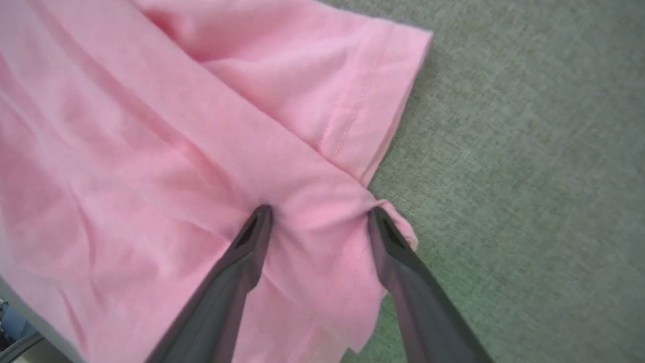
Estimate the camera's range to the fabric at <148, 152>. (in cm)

9.2 centimeters

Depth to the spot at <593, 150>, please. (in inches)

3.5 inches

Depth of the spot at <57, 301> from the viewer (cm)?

10.2 centimeters

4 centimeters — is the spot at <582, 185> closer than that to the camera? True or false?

false

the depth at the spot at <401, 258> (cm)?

7.7 centimeters

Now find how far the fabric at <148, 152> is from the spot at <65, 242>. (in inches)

2.2 inches

